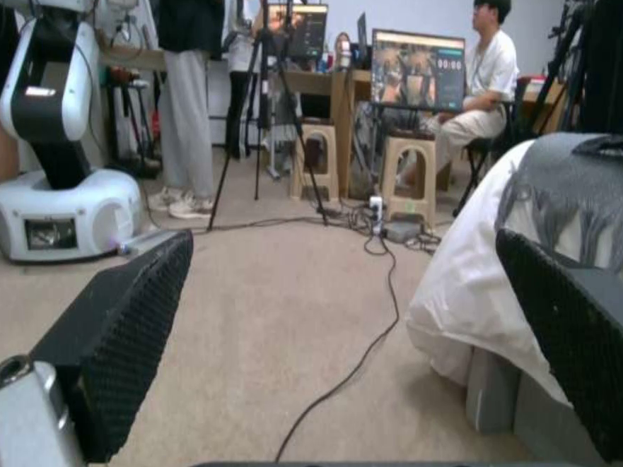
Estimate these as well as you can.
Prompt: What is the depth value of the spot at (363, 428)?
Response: approx. 0.8 metres

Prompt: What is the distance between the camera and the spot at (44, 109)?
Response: approx. 1.3 metres

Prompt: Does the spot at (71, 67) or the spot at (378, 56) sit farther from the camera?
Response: the spot at (378, 56)

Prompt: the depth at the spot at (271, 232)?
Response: approx. 1.8 metres

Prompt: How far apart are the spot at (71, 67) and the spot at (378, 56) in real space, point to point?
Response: approx. 1.5 metres

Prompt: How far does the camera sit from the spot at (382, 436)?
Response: approx. 0.8 metres

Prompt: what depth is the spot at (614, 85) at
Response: approx. 0.9 metres

